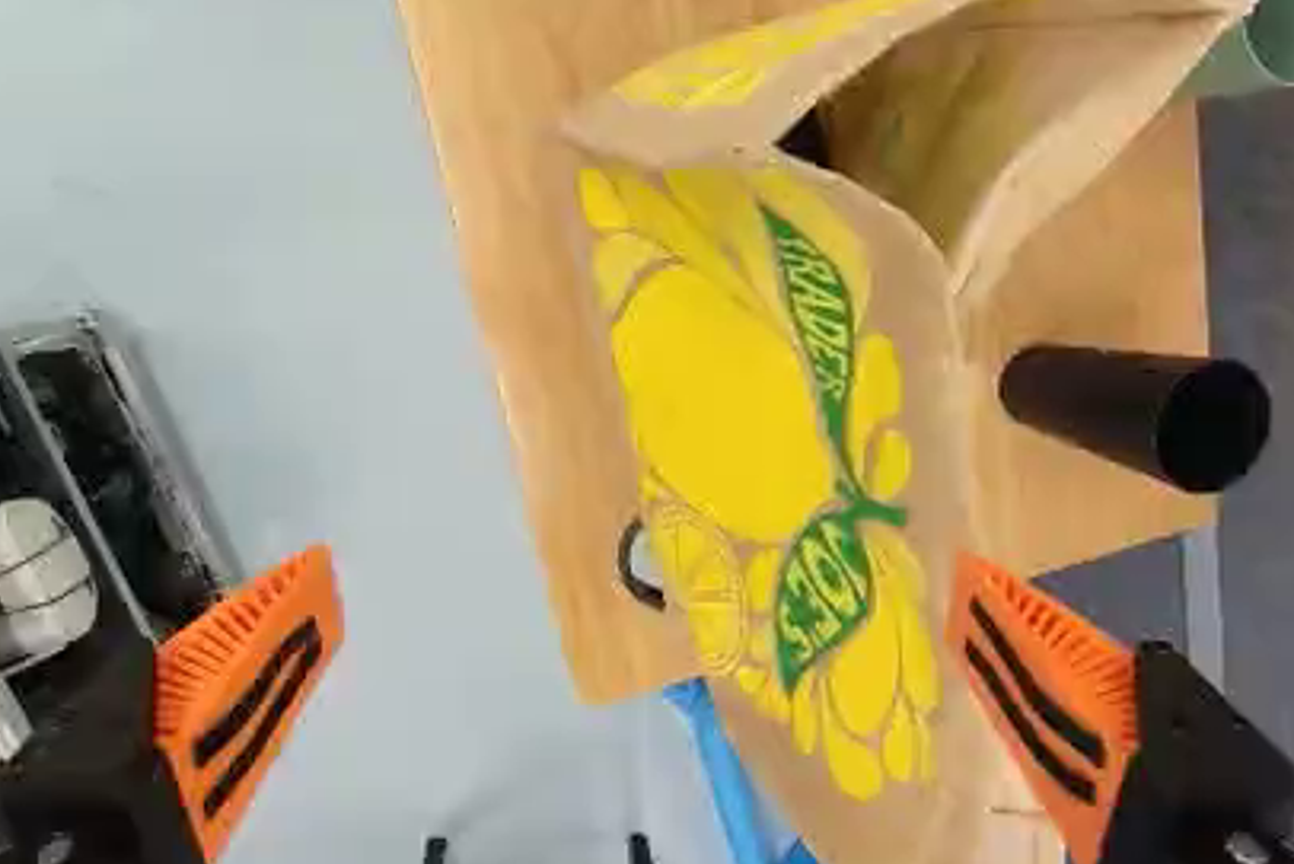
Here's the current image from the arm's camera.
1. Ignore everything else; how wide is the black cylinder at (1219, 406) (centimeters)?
It's about 7.6 centimetres across.
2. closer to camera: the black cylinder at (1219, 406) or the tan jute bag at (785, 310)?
The tan jute bag is closer to the camera.
